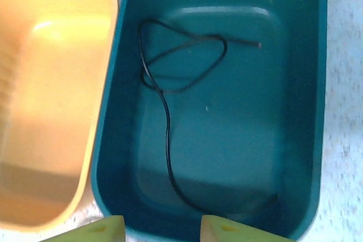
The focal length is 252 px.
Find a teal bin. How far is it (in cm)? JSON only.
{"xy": [248, 133], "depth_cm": 23.8}
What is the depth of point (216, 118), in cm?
24.8
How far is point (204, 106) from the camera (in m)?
0.25
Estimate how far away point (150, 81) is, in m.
0.27
